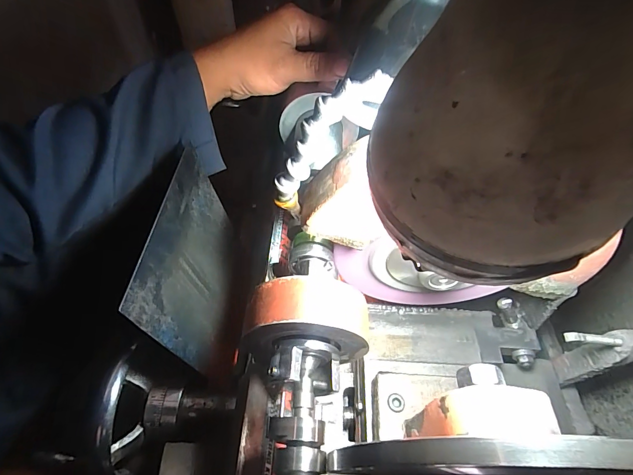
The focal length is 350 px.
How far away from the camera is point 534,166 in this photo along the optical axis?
7.3cm

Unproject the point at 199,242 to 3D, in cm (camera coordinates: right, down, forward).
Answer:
(-11.2, 0.5, 34.0)

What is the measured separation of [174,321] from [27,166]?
0.173 metres

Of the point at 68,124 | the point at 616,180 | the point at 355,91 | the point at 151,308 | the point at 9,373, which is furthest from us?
the point at 9,373

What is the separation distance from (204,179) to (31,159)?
0.137 m

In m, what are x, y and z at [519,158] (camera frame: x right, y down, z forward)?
(0.042, -0.016, 0.073)

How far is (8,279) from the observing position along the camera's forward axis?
0.314m

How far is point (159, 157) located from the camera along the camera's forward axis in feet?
1.095

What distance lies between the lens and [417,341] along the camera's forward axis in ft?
1.105

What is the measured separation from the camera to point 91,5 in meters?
1.323

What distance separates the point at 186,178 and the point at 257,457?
0.227 metres

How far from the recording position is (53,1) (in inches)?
49.73

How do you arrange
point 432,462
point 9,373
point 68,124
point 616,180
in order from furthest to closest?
point 9,373, point 68,124, point 432,462, point 616,180

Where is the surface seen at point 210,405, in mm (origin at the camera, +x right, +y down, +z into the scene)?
(-101, 160, 338)

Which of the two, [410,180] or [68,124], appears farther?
[68,124]

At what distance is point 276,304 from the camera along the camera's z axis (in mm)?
207

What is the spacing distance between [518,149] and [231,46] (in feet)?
1.040

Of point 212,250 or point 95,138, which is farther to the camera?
point 212,250

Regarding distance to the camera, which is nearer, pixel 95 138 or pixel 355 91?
pixel 355 91

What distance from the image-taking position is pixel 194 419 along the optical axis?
0.337 m

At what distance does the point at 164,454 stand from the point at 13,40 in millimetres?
1705

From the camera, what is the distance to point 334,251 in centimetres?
26.7

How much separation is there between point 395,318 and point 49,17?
1.681 metres
